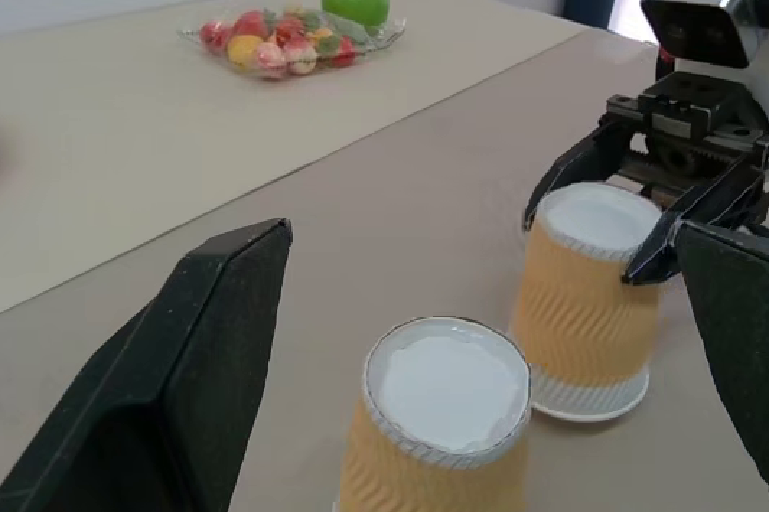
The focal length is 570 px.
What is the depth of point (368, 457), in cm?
16.9
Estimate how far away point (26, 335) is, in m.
0.28
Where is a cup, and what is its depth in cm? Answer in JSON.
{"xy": [434, 465], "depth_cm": 15.6}
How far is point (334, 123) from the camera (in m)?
0.48
